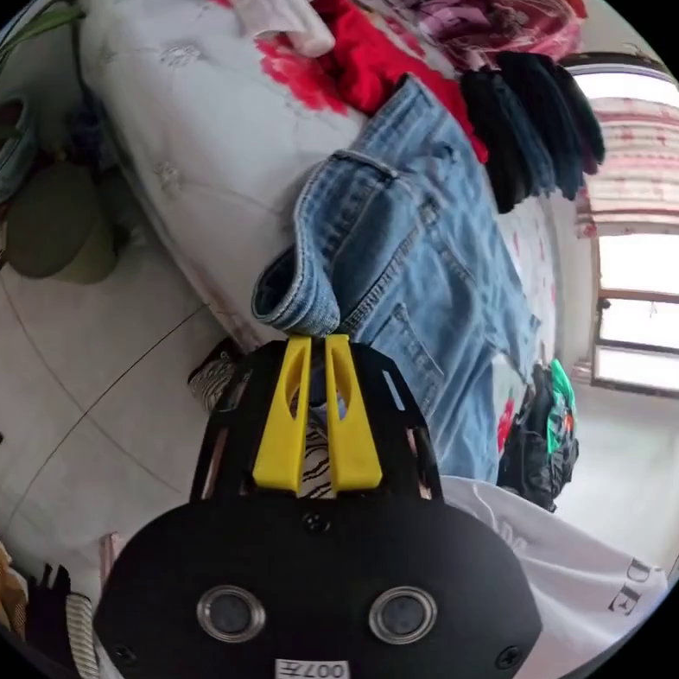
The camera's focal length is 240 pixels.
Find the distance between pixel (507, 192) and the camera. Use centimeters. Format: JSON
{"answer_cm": 45.3}
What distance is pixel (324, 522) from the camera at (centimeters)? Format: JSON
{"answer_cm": 4.7}
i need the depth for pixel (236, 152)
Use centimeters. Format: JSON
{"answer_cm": 13.7}
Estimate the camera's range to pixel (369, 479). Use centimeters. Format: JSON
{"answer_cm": 6.2}
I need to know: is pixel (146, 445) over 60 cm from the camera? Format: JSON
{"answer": true}
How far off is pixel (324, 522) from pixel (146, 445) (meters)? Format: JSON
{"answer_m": 1.106}
